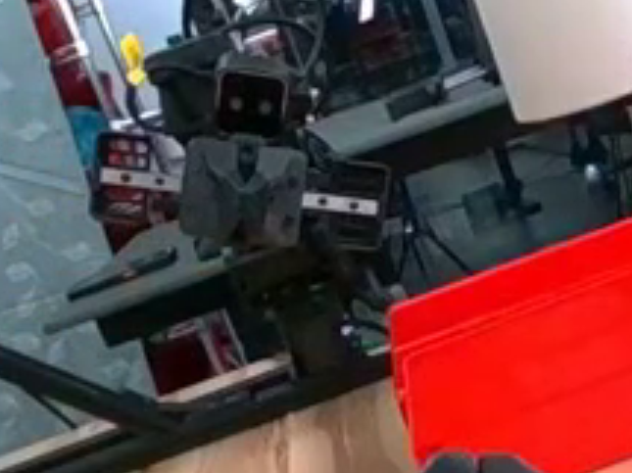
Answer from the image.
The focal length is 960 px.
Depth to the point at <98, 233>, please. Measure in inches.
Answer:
96.1 inches.
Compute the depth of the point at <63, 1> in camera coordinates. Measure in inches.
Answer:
95.7 inches.
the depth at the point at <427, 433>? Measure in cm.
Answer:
48.9 centimeters.
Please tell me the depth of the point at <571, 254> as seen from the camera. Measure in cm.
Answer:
56.3 centimeters.
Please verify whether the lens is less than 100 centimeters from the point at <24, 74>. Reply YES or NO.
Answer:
NO.
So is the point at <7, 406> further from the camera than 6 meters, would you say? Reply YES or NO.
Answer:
NO.
